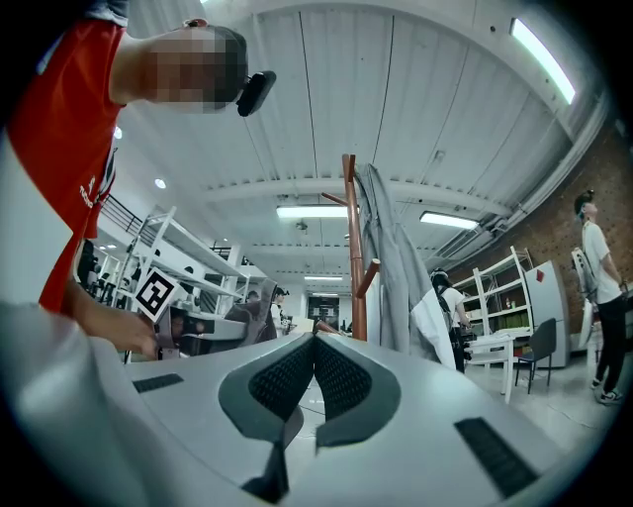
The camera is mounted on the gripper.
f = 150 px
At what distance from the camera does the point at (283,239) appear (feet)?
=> 11 ft
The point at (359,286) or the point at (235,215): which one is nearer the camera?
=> the point at (359,286)
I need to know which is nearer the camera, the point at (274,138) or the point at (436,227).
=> the point at (274,138)
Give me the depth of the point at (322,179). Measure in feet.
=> 6 ft
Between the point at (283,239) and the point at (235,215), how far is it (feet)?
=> 4 ft
